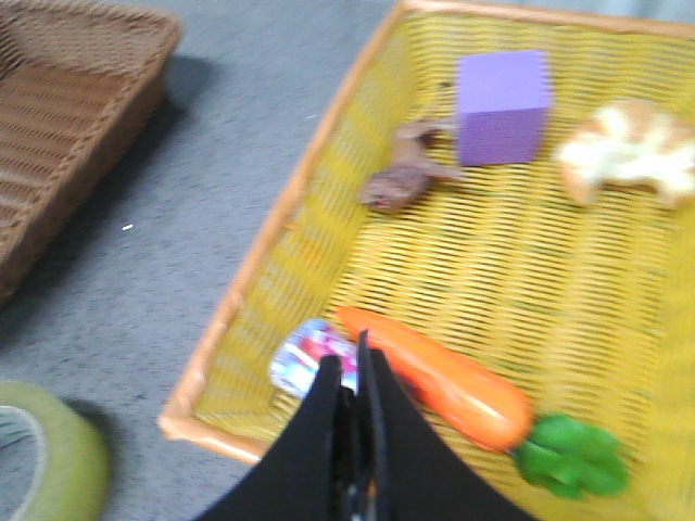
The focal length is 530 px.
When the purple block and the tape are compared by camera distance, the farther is the purple block.
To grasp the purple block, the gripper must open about 0.064 metres.
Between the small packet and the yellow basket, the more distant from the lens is the yellow basket.
